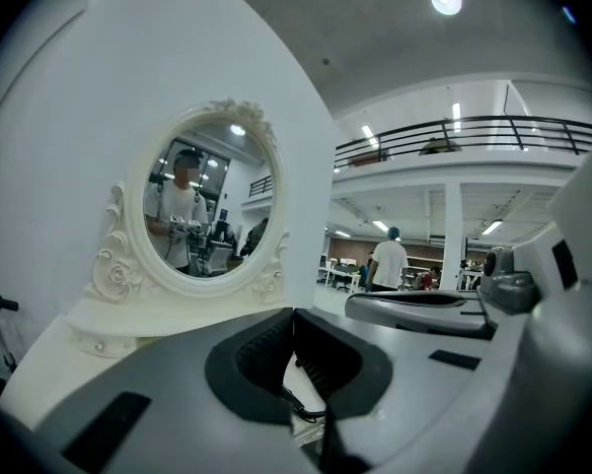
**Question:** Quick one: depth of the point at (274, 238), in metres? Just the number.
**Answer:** 0.599

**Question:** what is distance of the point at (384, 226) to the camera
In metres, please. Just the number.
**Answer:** 4.480

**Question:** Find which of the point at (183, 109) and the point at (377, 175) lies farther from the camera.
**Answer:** point at (377, 175)

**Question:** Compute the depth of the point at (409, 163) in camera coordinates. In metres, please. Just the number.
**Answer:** 1.950

